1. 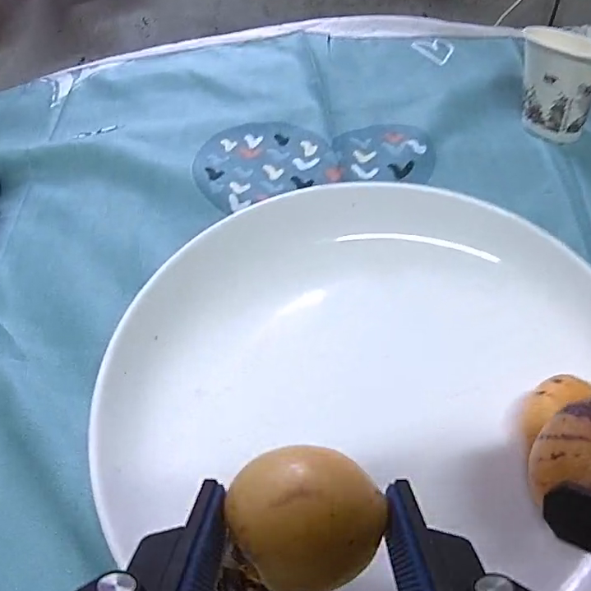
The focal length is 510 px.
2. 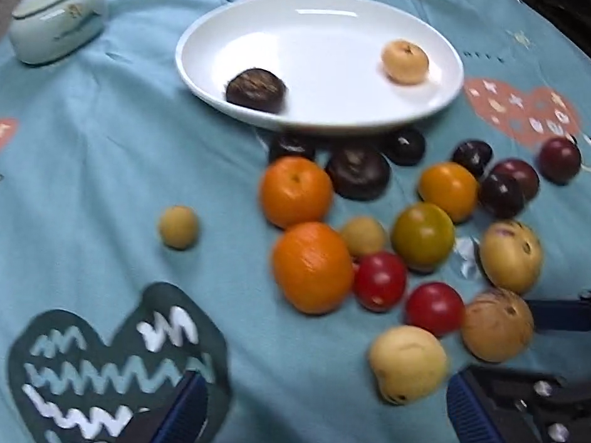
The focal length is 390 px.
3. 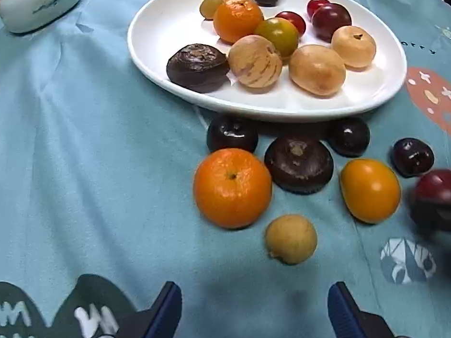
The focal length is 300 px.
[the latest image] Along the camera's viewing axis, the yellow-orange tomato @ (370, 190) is 16.4 cm out.
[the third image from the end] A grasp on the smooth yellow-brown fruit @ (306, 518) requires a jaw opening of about 3.4 cm.
